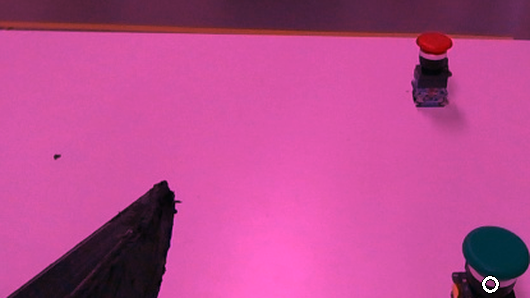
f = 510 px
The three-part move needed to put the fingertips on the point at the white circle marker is 0.078 m to the right, 0.170 m down and 0.115 m forward.
